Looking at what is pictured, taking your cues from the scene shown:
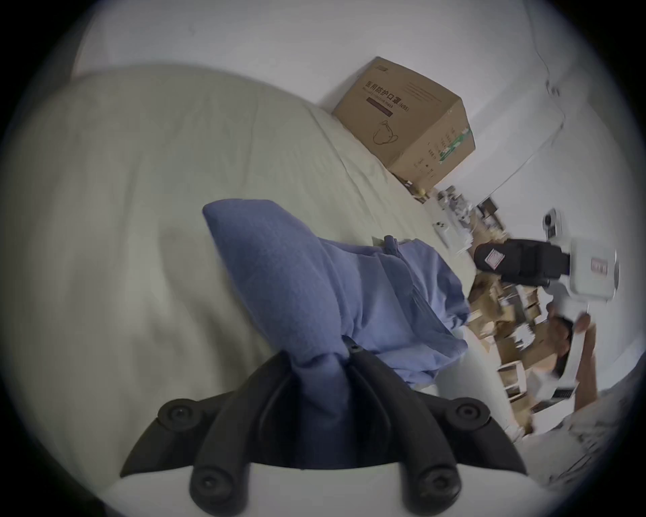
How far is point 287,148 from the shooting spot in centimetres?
30.4

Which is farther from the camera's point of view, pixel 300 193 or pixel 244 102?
pixel 244 102

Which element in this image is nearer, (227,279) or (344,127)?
(227,279)

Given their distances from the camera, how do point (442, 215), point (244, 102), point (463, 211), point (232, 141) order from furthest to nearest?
point (463, 211)
point (442, 215)
point (244, 102)
point (232, 141)

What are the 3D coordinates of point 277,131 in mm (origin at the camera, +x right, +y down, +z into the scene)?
(-94, -261, 329)

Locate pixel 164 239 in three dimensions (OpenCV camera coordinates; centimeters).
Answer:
(-12.4, -1.5, 11.5)

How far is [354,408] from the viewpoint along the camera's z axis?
67mm

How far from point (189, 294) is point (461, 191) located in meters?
3.198

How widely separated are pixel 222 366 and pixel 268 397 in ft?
0.223

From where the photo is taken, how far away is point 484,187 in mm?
2072

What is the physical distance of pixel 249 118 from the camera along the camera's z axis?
302mm

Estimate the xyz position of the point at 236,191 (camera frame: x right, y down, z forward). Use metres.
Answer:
(-0.093, -0.073, 0.184)

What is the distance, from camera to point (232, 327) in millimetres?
118

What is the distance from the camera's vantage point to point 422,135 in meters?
0.624

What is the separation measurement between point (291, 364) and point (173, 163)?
0.738 feet

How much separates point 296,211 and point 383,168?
24.86 inches

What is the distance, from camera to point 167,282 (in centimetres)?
10.4

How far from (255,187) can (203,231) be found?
3.55 inches

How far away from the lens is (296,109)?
54.0 cm

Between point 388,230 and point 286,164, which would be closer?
point 286,164

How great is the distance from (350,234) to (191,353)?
22.9cm

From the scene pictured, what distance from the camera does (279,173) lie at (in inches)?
9.69

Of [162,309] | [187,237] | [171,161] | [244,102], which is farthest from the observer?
[244,102]
